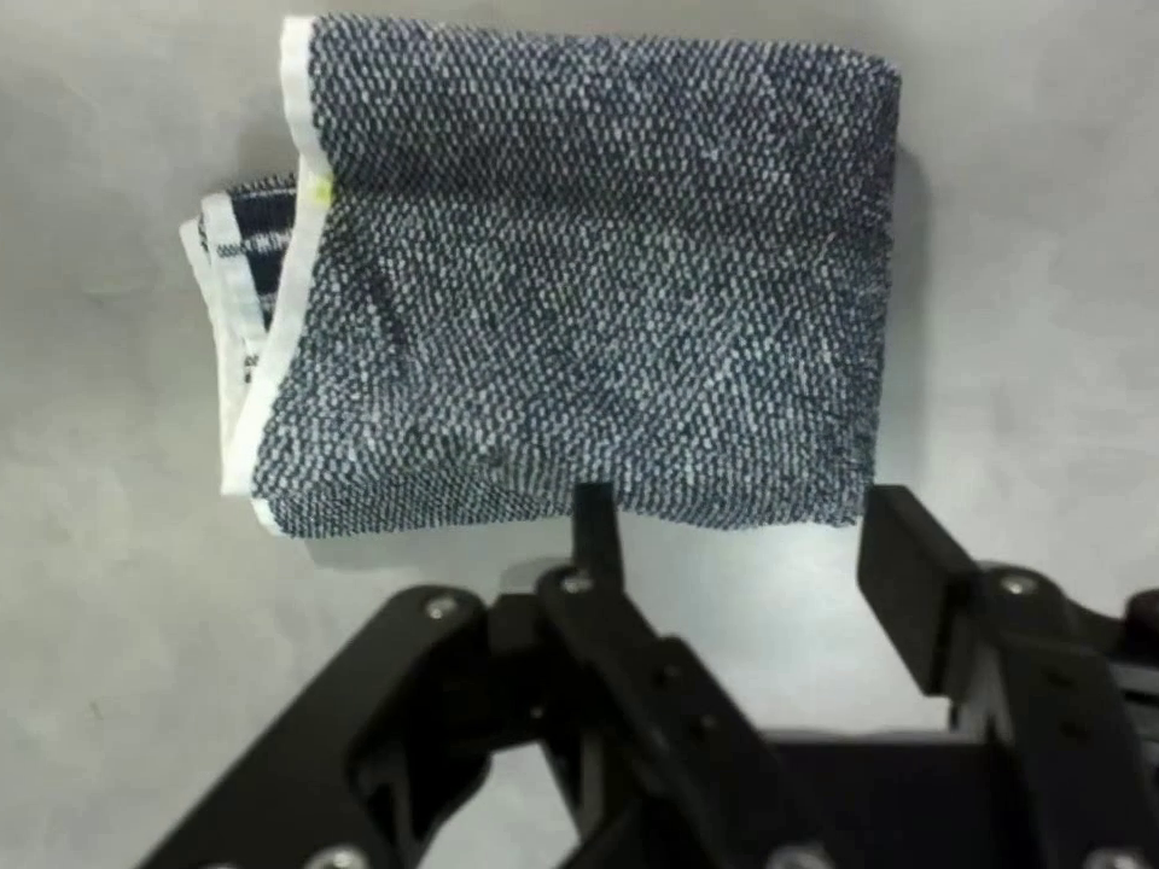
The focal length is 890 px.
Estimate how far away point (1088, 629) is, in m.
0.125
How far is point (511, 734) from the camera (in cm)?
12.0
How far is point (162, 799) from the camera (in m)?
0.414
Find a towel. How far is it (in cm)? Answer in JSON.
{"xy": [549, 285], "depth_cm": 26.6}
